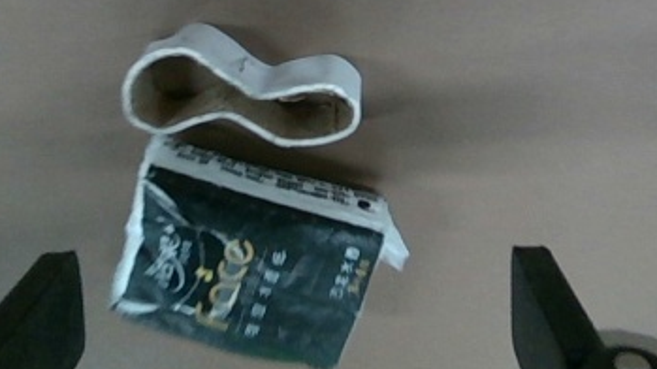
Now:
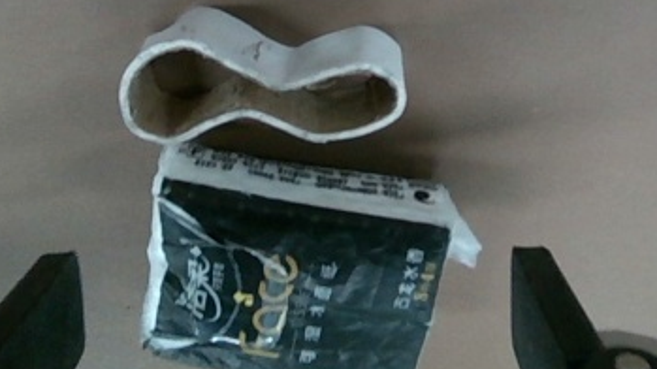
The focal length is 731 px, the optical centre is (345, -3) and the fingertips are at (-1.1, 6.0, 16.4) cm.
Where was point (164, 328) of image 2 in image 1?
[133, 293]
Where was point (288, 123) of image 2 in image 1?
[261, 127]
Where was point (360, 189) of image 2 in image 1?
[313, 193]
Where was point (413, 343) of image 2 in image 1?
[342, 329]
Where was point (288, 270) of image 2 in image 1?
[244, 253]
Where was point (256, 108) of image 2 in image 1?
[236, 111]
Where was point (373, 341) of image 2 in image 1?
[308, 323]
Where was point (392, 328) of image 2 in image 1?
[326, 314]
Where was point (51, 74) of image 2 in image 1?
[64, 65]
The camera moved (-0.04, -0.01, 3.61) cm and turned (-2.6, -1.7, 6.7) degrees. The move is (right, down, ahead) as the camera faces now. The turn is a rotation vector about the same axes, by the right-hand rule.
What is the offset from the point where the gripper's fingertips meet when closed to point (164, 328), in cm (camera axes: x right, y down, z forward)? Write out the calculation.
Match in image 1: (133, 293)
Lens distortion: small
Corrected for the turn = (133, 293) rotated by (2.6, 1.7, -6.7) degrees = (193, 274)
Disparity in y = 274 - 328 = -54 px
Pixels from centre = 274 - (-3) = 277 px
Depth = (focal length · move down - pixels from centre · move ahead) / disparity = (731 · (-0.01) - 277 · 3.61) / (-54) = (-7.31 - 999.97) / (-54) = -1007.28 / (-54) = 18.7 cm
Right of the camera = (x - centre x) · depth / focal length = (164 - 345) · 18.7 / 731 = -4.6 cm
Down from the camera = (y - centre y) · depth / focal length = (328 - (-3)) · 18.7 / 731 = 8.5 cm
Offset = (right, down, depth) - fingertips = (-4.6, 8.5, 18.7) - (-1.1, 6.0, 16.4) = (-3.5, 2.5, 2.3) cm
Between the fingers? no
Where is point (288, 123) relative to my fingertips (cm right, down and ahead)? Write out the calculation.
Match in image 1: (261, 127)
Lens distortion: small
Corrected for the turn = (261, 127) rotated by (2.6, 1.7, -6.7) degrees = (297, 100)
Disparity in y = 100 - 123 = -23 px
Pixels from centre = 100 - (-3) = 103 px
Depth = (focal length · move down - pixels from centre · move ahead) / disparity = (731 · (-0.01) - 103 · 3.61) / (-23) = (-7.31 - 371.83) / (-23) = -379.14 / (-23) = 16.5 cm
Right of the camera = (x - centre x) · depth / focal length = (288 - 345) · 16.5 / 731 = -1.3 cm
Down from the camera = (y - centre y) · depth / focal length = (123 - (-3)) · 16.5 / 731 = 2.8 cm
Offset = (right, down, depth) - fingertips = (-1.3, 2.8, 16.5) - (-1.1, 6.0, 16.4) = (-0.2, -3.2, 0.1) cm
Between the fingers? no
